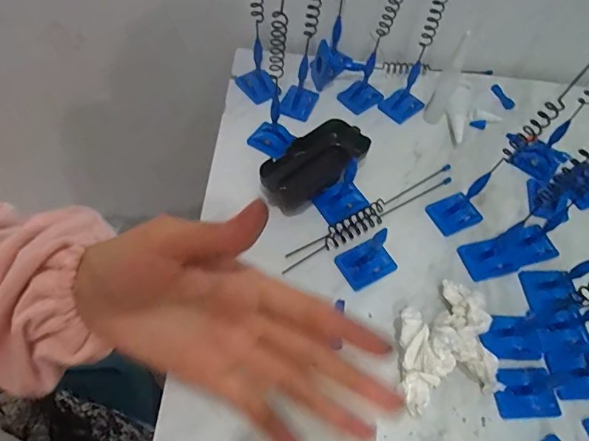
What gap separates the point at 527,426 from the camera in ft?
0.967

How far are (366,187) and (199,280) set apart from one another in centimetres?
22.5

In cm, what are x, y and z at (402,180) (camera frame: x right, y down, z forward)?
(10.5, -3.9, 40.4)

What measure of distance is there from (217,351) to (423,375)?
0.156m

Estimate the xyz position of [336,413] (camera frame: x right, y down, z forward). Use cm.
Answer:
(2.0, 9.0, 19.5)

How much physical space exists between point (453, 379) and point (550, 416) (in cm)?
7.0

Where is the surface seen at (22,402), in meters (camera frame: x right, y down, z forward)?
(-0.293, 0.197, 0.449)

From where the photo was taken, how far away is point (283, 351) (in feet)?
0.663

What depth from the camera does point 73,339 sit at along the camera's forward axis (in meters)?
0.232

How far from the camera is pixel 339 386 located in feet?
0.644

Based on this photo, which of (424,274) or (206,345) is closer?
(206,345)

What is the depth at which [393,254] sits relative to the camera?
363 millimetres

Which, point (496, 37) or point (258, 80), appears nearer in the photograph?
point (258, 80)

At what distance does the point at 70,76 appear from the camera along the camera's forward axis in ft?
1.830

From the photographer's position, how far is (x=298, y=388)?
7.85 inches

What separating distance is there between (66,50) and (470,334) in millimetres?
550

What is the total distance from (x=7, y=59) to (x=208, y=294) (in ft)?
1.762

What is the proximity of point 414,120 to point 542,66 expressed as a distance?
195mm

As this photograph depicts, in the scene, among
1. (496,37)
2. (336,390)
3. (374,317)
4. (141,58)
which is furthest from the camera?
(141,58)

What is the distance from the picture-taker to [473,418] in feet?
0.971

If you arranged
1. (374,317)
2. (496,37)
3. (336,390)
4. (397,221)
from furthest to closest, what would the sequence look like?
(496,37) → (397,221) → (374,317) → (336,390)

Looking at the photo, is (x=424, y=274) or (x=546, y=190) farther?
(x=546, y=190)

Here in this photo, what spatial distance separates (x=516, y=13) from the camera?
0.468m
